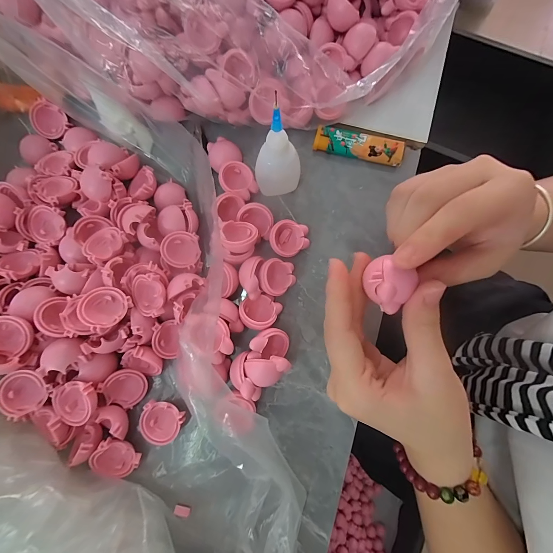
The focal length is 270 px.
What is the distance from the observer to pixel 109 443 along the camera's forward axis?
0.634 feet

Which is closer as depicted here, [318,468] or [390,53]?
[318,468]

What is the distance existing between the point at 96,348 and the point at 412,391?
205mm

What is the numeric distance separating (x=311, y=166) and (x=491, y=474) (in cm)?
33.5

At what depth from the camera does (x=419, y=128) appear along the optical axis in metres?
0.26

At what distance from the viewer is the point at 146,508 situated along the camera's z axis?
7.20 inches

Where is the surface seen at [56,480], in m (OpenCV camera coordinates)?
(-0.137, 0.128, 0.172)

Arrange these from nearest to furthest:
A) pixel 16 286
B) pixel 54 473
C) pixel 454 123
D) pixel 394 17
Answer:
1. pixel 54 473
2. pixel 16 286
3. pixel 394 17
4. pixel 454 123

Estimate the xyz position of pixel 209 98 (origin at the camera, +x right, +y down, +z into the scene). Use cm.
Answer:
(-5.2, -14.0, 21.5)

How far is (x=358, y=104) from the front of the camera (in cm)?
24.7

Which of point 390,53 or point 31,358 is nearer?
point 31,358

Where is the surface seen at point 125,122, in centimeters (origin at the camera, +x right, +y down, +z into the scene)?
(-12.8, -13.0, 23.3)

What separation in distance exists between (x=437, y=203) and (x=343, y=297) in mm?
71

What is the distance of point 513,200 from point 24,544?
12.56 inches

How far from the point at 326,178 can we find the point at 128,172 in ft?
0.56

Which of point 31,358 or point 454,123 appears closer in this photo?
point 31,358

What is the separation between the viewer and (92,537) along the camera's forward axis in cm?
16.2

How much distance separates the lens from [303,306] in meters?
0.23

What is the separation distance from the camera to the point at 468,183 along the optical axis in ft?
0.50

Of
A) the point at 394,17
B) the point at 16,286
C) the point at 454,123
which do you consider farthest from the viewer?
the point at 454,123

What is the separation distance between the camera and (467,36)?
0.79m

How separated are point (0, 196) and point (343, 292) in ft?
0.89

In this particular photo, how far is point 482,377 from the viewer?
246mm
